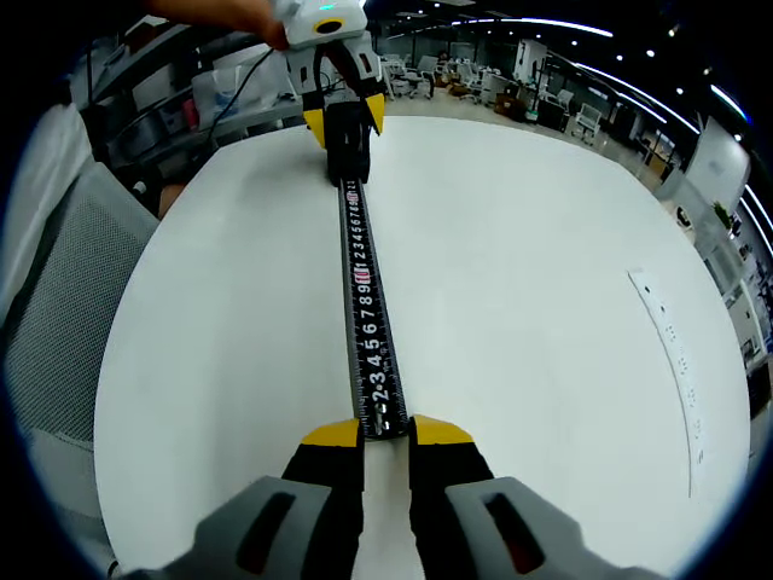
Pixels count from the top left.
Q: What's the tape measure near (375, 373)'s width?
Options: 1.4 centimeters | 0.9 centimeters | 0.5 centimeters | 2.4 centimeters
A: 2.4 centimeters
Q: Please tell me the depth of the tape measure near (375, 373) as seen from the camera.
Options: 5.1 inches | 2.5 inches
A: 5.1 inches
